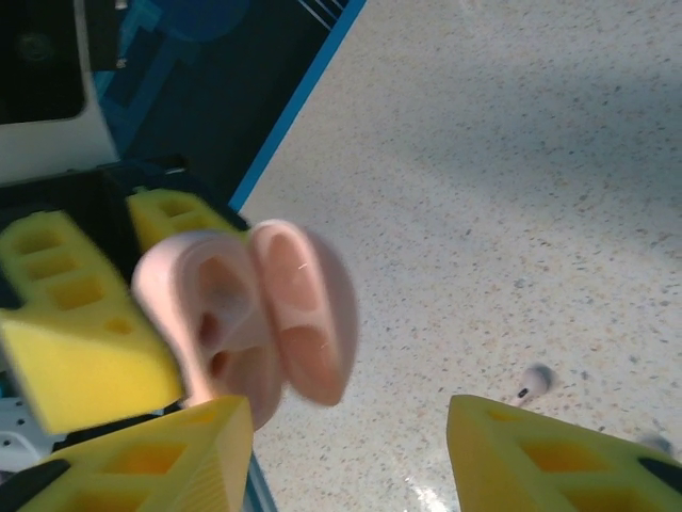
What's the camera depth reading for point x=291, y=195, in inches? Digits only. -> 22.0
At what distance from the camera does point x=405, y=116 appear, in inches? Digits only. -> 17.6
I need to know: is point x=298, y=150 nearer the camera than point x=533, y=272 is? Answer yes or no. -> no
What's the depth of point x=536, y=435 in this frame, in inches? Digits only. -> 2.8
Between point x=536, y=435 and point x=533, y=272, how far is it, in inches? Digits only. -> 9.4
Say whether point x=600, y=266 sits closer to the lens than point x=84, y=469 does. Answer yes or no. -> no
